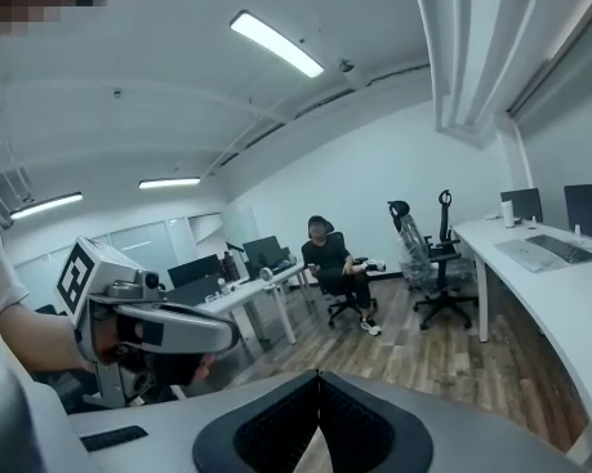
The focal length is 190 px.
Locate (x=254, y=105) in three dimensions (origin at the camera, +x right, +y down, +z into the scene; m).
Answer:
(-0.713, -2.218, 3.107)

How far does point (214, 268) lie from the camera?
2.166 meters

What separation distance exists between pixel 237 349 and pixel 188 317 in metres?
2.506

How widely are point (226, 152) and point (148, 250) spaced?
2.662 meters

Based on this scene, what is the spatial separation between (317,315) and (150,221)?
374.9cm

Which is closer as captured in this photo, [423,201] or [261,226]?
[423,201]

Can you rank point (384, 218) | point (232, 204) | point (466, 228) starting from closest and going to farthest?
point (466, 228), point (384, 218), point (232, 204)

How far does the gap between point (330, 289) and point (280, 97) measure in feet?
10.378

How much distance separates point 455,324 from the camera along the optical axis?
1.250m

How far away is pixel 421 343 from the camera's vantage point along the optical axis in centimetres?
121.8

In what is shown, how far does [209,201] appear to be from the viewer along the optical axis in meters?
4.863

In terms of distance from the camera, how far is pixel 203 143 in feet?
12.548

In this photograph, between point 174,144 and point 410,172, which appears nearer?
point 410,172

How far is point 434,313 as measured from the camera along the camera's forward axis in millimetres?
1391

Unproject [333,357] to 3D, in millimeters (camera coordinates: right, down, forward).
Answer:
(313, 1045, 1462)

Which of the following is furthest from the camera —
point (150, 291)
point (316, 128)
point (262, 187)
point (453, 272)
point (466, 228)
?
point (262, 187)

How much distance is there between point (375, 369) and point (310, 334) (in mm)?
1015

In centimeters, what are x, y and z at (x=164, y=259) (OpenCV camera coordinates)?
(-271.4, 37.7, 369.4)

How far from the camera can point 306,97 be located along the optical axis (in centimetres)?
331.5

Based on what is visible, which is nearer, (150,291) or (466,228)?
(150,291)

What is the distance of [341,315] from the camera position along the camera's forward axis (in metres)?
2.286

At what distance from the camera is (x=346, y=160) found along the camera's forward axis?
10.382 feet

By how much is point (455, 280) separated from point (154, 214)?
4.945 metres
